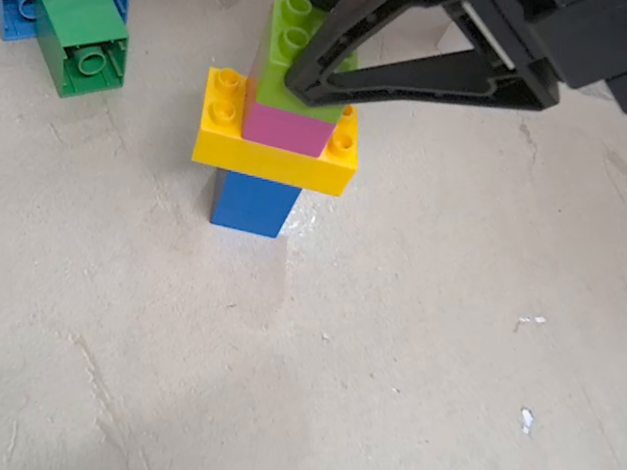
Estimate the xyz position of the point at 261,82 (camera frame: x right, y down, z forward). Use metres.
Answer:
(-0.019, -0.049, 0.216)

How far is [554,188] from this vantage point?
1.199ft

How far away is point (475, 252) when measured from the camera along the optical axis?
1.059 feet

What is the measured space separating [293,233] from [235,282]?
0.04 metres

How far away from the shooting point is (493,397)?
283 millimetres

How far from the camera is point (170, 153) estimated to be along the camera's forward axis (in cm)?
28.9

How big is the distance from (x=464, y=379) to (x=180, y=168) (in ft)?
0.51

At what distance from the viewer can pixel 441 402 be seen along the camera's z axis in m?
0.27

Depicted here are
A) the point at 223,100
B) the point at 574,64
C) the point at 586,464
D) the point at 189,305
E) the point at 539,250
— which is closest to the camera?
the point at 574,64

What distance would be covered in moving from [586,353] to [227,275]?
177 mm

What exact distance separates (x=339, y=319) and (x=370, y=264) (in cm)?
3.3

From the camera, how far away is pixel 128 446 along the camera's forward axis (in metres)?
0.22

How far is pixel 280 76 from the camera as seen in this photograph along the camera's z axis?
0.21 meters

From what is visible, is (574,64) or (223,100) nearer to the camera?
(574,64)

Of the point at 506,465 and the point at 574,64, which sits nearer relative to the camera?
the point at 574,64

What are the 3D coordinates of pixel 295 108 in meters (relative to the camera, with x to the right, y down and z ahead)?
(-0.008, -0.041, 0.220)

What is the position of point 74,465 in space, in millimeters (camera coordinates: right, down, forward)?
(-84, 75, 211)

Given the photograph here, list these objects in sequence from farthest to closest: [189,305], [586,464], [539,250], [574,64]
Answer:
[539,250] > [586,464] > [189,305] > [574,64]

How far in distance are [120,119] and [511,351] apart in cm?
20.7

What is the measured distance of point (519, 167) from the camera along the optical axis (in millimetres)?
366

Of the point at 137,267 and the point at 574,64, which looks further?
the point at 137,267

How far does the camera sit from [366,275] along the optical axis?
0.29 metres

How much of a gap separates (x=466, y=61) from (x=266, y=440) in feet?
0.47
